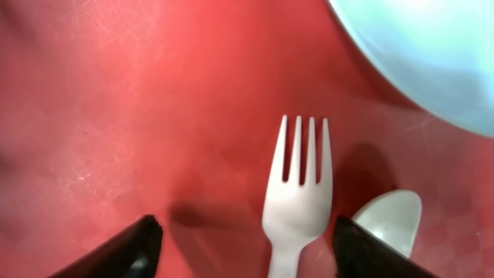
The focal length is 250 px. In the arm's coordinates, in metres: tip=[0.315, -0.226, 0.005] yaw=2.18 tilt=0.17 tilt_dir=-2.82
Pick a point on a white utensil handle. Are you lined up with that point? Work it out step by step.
White utensil handle: pixel (283, 265)
Going straight down, the gripper lands at: (243, 209)
Gap right in the picture ≈ 0.019 m
Gap up in the picture ≈ -0.025 m
Picture right, in the arm's axes = (cos(yaw), sin(yaw)) = (cos(2.18), sin(2.18)) = (-0.572, 0.820)
Picture up, in the arm's axes = (-sin(yaw), cos(yaw)) = (-0.820, -0.572)
Move = gap right × picture right + gap up × picture up = 0.019 × (-0.572, 0.820) + (-0.025) × (-0.820, -0.572) = (0.010, 0.030) m
Target = tip + move = (0.315, -0.226) + (0.010, 0.030) = (0.325, -0.196) m
Length of the move = √(0.010² + 0.030²) = 0.032 m
Lined up (within 0.02 m)? 0.032 ≥ 0.02, so no
